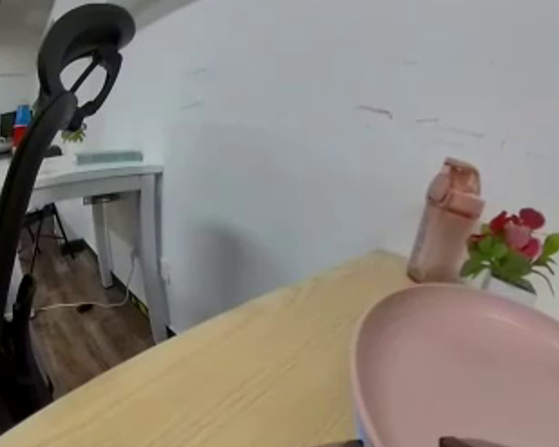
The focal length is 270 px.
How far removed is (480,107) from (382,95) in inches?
6.95

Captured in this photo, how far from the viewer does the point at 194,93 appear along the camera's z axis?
0.90 metres

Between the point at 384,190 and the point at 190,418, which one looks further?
the point at 384,190

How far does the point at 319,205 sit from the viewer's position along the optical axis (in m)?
0.59

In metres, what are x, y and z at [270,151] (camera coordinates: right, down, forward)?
(-0.025, -0.167, 0.681)

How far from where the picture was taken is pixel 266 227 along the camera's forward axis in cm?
70.9

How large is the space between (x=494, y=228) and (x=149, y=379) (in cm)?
35.7

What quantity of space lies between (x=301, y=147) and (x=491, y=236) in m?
0.45

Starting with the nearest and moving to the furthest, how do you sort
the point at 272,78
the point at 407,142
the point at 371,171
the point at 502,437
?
the point at 502,437
the point at 407,142
the point at 371,171
the point at 272,78

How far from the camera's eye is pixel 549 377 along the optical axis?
96 mm

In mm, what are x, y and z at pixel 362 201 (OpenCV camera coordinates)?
(154, -46, 518)

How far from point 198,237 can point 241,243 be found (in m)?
0.22

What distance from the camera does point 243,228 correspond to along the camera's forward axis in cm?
77.5

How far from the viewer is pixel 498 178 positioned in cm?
34.2

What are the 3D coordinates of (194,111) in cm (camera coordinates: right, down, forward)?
(-27.0, -34.4, 90.4)

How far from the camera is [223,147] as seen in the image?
2.645 feet

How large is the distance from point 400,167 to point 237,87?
50.2cm

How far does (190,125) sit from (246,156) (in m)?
0.30

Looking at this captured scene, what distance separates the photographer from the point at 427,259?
0.34 metres

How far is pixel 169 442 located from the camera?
0.422 ft

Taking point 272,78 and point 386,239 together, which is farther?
point 272,78

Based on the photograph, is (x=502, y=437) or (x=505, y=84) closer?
(x=502, y=437)

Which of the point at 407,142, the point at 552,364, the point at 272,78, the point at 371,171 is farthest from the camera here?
the point at 272,78
